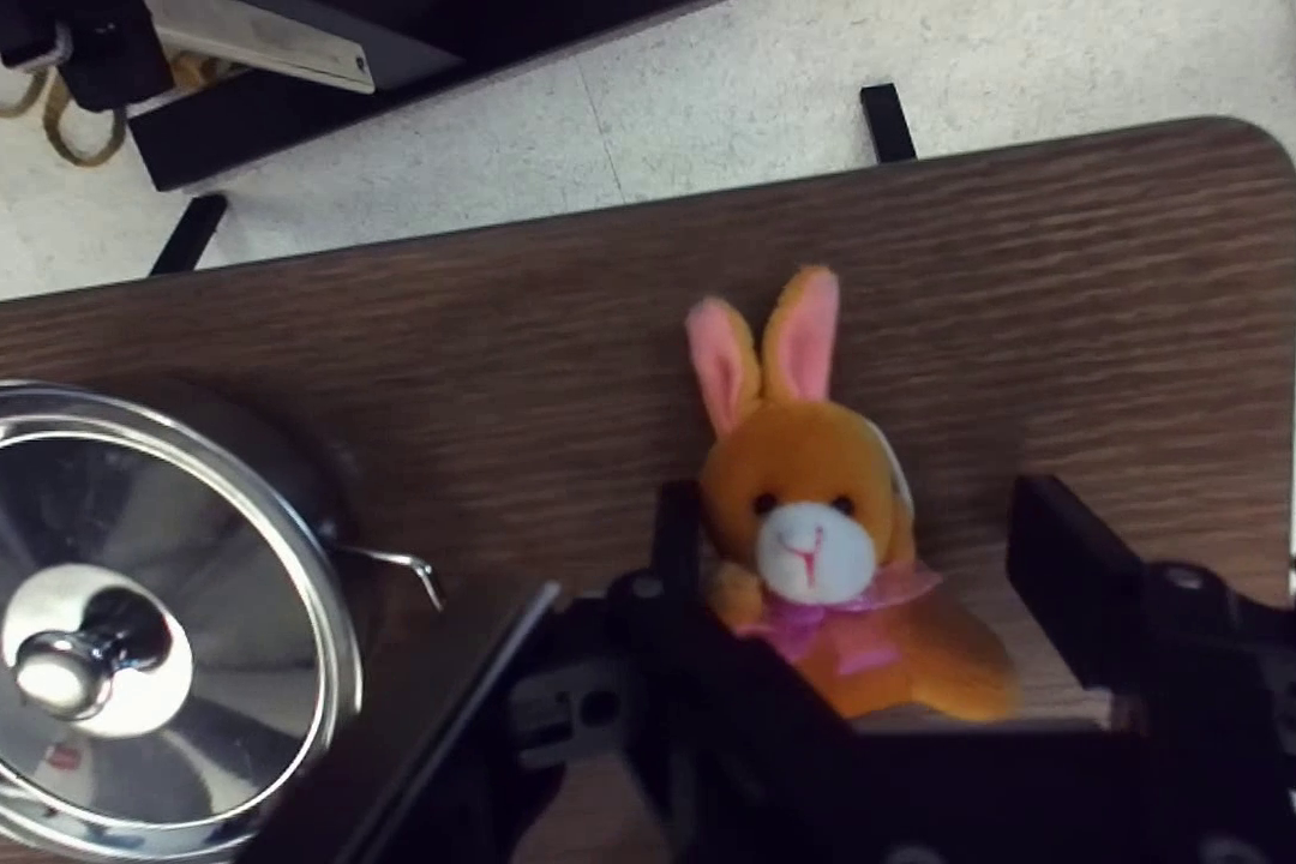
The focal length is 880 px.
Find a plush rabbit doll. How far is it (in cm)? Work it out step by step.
Position in the image: (827, 589)
Edges: (708, 299), (892, 705)
Size in the image = √((892 - 708)² + (705 - 299)²) = 446 px
Real size ≈ 7.7 cm
Distance from the camera = focal length × real size / size in the image = 880 × 7.7 / 446 = 15.2 cm
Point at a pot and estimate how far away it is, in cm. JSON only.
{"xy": [155, 634], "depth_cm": 16.5}
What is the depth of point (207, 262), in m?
0.89
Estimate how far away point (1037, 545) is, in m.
0.15
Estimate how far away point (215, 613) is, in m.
0.17
